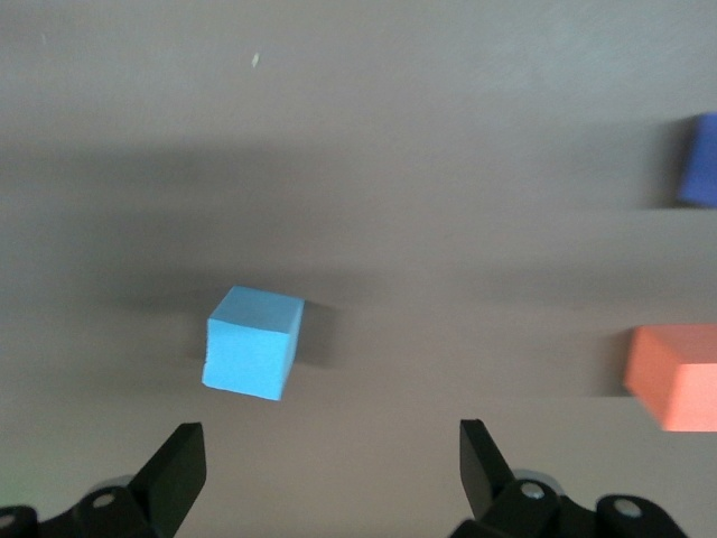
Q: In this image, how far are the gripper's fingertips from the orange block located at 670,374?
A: roughly 28.7 cm
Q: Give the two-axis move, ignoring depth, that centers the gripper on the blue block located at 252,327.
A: 6.5 cm to the left and 0.2 cm up
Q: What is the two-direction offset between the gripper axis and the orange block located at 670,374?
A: 24.2 cm to the right and 3.6 cm down
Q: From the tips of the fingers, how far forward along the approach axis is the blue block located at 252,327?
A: roughly 14.7 cm
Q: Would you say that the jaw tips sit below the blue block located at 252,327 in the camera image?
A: yes
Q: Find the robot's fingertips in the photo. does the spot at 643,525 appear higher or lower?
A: lower
